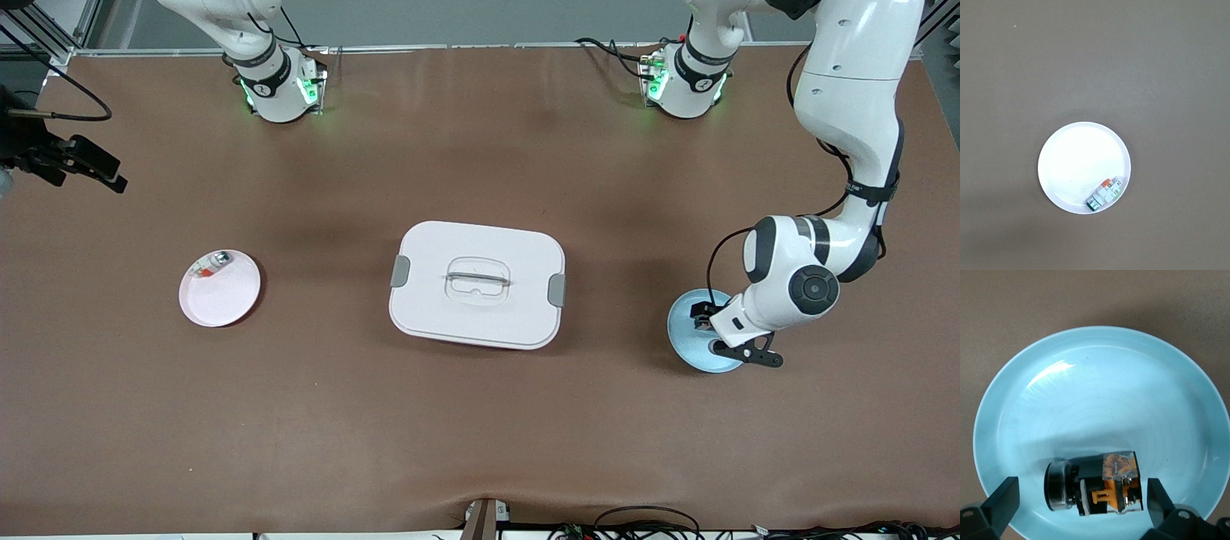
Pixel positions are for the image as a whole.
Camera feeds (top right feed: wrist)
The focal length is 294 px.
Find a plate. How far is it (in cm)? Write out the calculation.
Pixel: (1077, 162)
Opposite edges: (1037, 168), (1131, 168)
Apparent size = 1131 - 1037 = 94 px
Actual size: about 18.7 cm
Distance from the camera = focal length * actual size / apparent size = 294 * 18.7 / 94 = 58.5 cm
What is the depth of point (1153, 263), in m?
0.62
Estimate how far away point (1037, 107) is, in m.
0.58
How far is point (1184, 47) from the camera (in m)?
0.57
